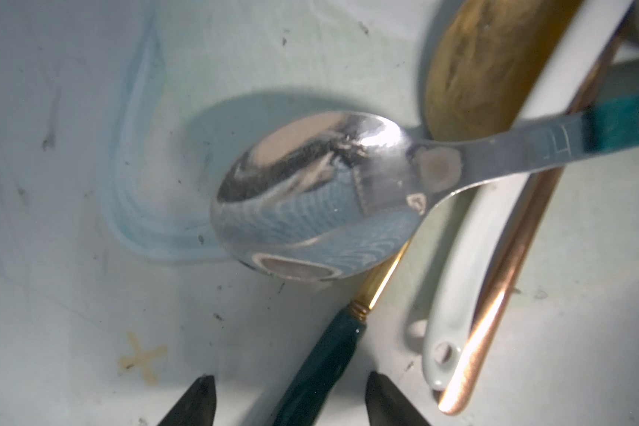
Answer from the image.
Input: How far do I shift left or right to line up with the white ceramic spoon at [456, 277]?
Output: 5cm right.
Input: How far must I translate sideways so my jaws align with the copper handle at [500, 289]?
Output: 7cm right.
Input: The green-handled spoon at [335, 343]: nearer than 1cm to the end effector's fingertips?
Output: No.
